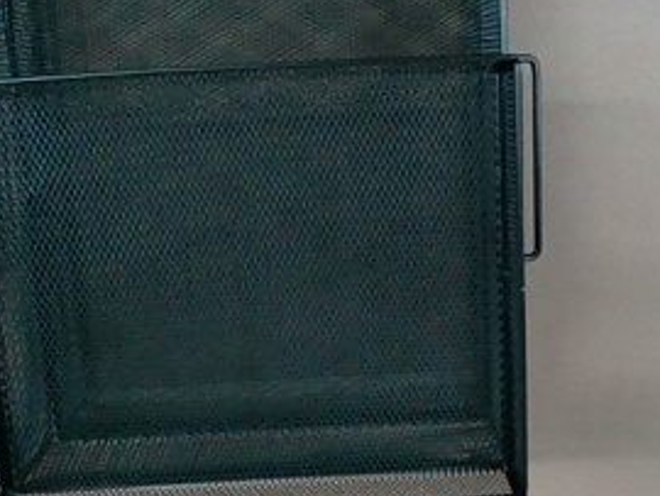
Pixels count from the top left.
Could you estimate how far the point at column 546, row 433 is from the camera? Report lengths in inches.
The depth is 22.8 inches.
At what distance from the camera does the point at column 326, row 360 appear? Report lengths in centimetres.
56.9 centimetres, roughly.
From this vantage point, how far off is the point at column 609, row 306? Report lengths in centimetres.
About 56.3 centimetres.
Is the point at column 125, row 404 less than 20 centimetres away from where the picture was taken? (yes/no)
No
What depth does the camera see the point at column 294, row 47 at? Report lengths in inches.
Looks like 21.1 inches.
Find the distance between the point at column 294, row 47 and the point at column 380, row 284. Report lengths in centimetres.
Close to 14.6 centimetres.
